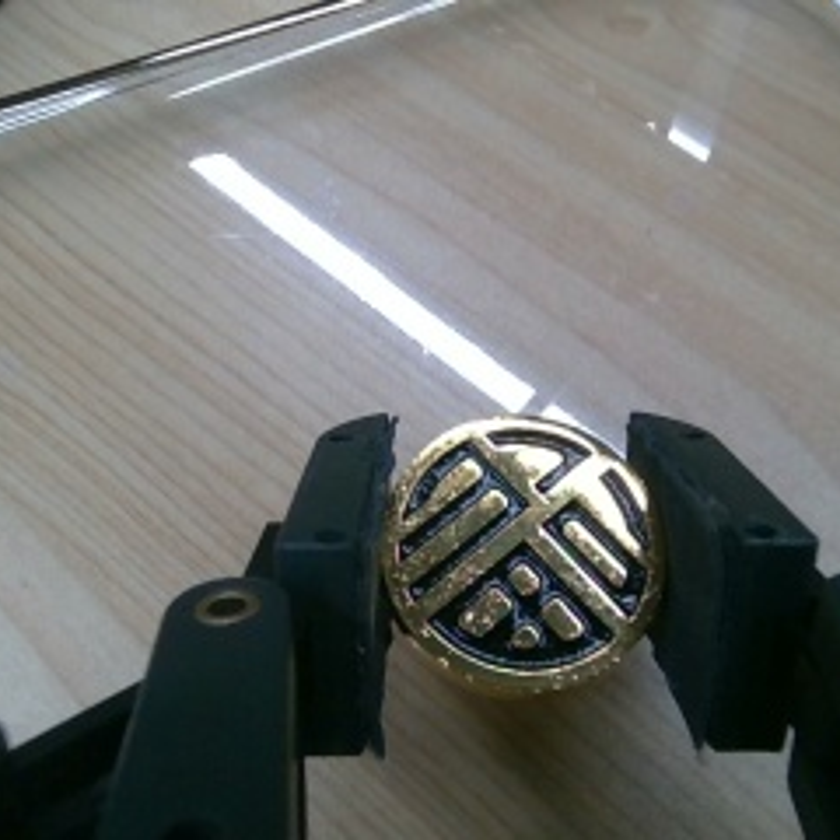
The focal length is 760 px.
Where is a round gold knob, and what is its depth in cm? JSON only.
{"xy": [519, 544], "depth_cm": 8.6}
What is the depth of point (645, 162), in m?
0.156
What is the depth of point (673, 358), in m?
0.136
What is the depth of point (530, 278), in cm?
14.4
